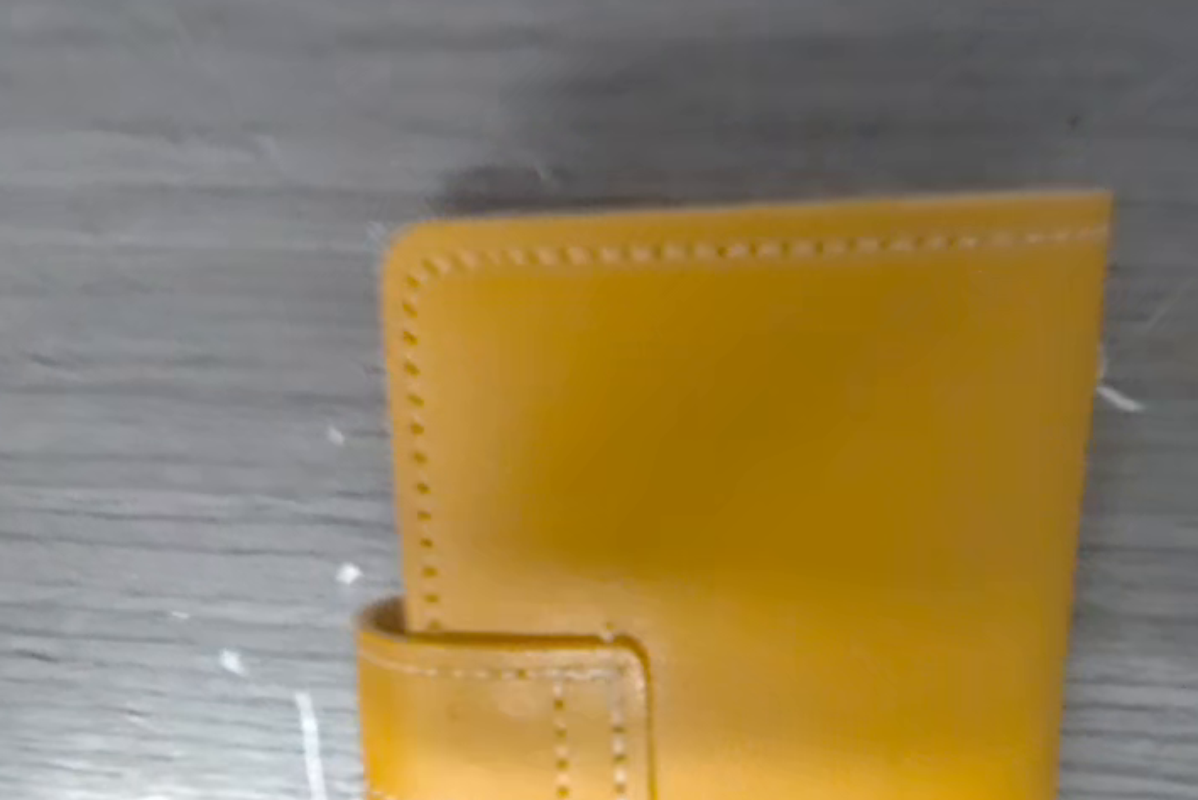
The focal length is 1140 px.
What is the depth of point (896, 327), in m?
0.11
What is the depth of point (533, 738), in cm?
12.1
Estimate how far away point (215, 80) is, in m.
0.14
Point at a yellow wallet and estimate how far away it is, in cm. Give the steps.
Location: (739, 680)
Edges: (359, 635), (1064, 684)
Size in the image = √((1064 - 359)² + (684 - 635)²) = 707 px
Physical size ≈ 7.3 cm
Distance = focal length · physical size / size in the image = 1140 · 7.3 / 707 = 11.8 cm
